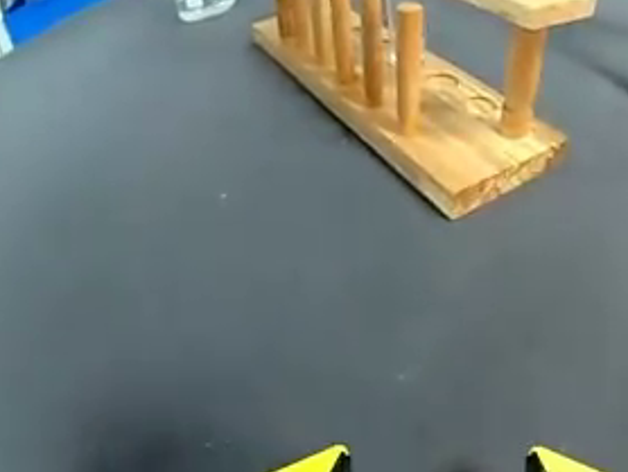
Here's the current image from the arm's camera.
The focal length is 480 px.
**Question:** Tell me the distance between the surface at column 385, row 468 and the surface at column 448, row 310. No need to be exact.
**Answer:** approximately 60 mm

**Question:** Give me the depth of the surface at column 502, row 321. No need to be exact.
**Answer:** approximately 150 mm

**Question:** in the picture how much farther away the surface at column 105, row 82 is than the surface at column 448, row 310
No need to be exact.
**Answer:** approximately 208 mm

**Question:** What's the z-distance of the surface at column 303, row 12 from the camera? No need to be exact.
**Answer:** approximately 271 mm

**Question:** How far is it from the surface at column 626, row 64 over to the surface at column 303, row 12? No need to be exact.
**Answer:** approximately 216 mm

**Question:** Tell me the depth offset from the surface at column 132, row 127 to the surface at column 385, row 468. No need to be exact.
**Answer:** approximately -168 mm

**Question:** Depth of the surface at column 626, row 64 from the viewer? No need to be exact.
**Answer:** approximately 259 mm

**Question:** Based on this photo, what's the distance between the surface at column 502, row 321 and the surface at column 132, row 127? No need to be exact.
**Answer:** approximately 256 mm

